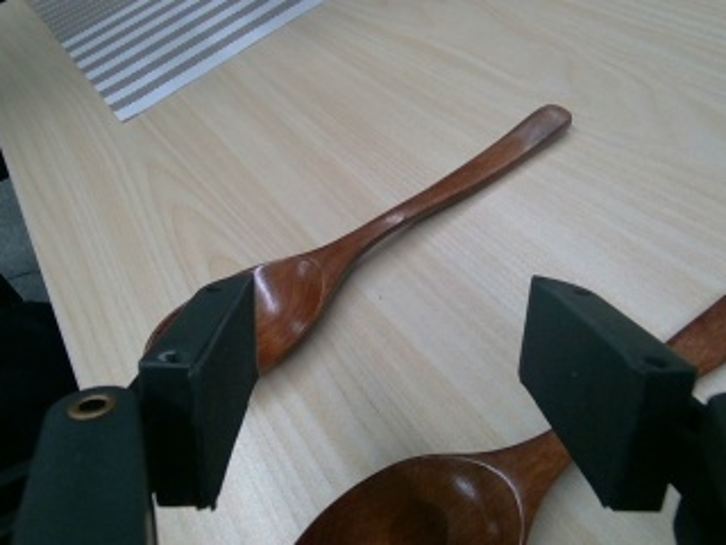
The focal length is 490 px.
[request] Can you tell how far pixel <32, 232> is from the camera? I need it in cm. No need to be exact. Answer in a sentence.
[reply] I'd say 24 cm.
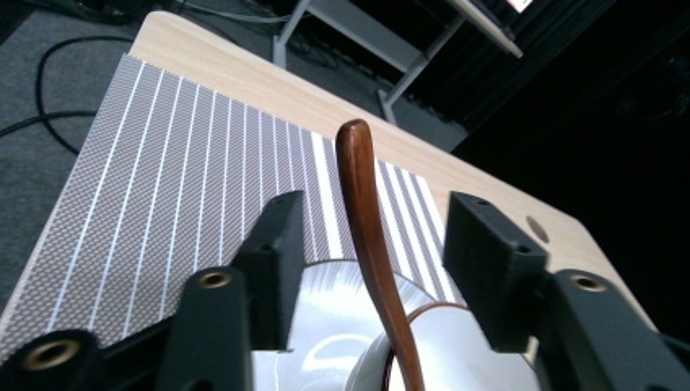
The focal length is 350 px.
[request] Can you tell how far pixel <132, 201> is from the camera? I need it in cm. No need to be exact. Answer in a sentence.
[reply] I'd say 19 cm.
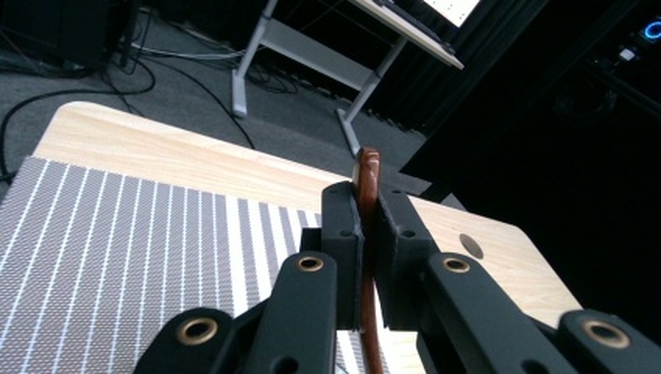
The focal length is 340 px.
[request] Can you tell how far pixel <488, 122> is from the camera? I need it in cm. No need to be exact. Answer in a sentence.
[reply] I'd say 160 cm.
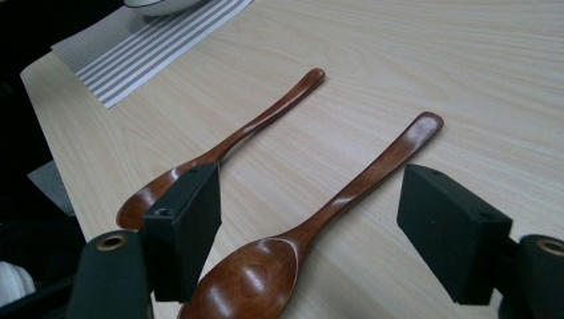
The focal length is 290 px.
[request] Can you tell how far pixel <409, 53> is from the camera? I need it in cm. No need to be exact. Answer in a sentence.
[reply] I'd say 22 cm.
